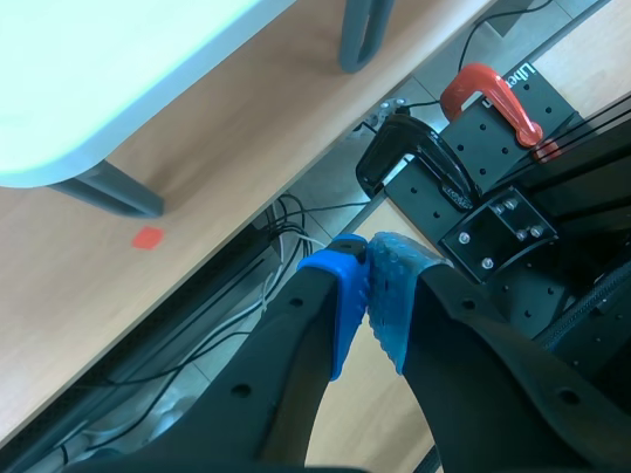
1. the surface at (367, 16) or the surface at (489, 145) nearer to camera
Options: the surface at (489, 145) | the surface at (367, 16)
the surface at (367, 16)
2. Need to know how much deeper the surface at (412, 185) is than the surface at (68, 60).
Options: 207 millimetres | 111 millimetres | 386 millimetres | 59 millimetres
207 millimetres
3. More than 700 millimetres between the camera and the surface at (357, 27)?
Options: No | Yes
No
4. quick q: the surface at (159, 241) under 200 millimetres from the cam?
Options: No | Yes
No
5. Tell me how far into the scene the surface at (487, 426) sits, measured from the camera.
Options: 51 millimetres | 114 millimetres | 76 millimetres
76 millimetres
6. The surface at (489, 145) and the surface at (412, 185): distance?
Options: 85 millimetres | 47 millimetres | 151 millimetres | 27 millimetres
85 millimetres
